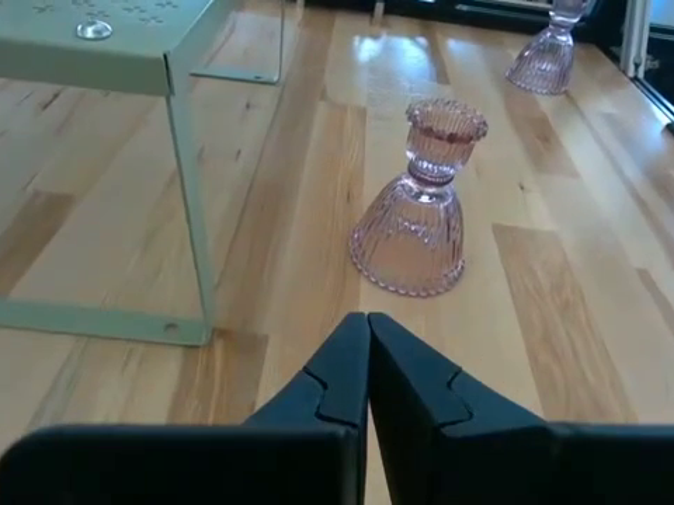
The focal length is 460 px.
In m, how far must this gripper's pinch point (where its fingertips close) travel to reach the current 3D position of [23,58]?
0.126

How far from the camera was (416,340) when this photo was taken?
0.089 meters

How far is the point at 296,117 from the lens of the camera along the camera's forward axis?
1.348 feet

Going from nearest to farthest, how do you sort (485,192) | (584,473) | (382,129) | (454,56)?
1. (584,473)
2. (485,192)
3. (382,129)
4. (454,56)

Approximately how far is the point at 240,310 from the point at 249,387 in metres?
0.047

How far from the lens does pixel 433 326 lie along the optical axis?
254 millimetres

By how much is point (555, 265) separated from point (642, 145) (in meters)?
0.243

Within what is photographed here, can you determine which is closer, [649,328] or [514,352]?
[514,352]

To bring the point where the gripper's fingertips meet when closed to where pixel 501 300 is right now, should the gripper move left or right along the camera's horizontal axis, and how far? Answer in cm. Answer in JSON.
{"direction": "right", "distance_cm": 9.1}

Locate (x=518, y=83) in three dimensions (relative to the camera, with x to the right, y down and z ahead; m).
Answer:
(0.209, -0.195, 0.528)

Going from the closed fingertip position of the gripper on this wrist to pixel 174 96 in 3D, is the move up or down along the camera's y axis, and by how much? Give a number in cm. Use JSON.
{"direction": "up", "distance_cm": 6.8}

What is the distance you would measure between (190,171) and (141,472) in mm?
136

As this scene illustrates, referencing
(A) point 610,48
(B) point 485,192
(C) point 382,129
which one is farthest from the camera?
(A) point 610,48

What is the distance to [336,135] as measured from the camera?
39.4cm

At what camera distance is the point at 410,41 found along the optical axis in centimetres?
59.7

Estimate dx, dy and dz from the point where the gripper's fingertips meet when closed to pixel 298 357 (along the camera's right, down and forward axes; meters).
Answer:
(-0.027, 0.032, 0.119)

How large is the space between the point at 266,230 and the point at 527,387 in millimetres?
177

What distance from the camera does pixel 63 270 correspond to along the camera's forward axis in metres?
0.250

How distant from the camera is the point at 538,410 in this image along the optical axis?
0.223 metres

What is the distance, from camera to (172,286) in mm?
251

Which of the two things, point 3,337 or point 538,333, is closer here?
point 3,337

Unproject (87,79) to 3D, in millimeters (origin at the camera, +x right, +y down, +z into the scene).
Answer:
(-73, -51, 132)

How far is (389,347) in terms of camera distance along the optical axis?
0.085 m

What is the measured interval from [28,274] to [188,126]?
164mm

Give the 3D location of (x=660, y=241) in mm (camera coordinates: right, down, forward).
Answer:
(238, -8, 336)

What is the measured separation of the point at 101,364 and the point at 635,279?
324 mm

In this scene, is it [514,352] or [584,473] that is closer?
[584,473]
